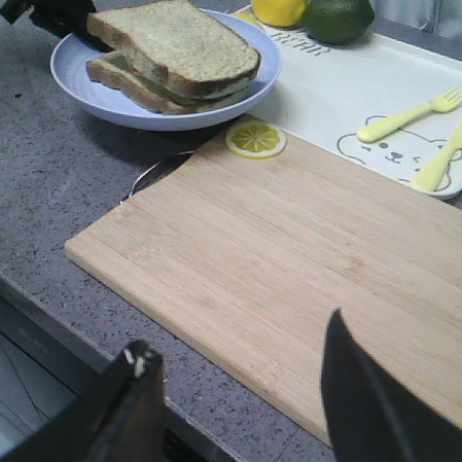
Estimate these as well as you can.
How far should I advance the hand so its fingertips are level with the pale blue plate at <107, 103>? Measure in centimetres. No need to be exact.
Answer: around 41 centimetres
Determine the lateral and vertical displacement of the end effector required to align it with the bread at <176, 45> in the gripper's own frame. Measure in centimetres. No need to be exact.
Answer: 6 centimetres to the left and 7 centimetres up
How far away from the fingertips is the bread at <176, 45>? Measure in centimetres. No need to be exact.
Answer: around 42 centimetres
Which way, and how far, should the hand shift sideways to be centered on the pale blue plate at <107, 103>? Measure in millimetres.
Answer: 125 millimetres to the left
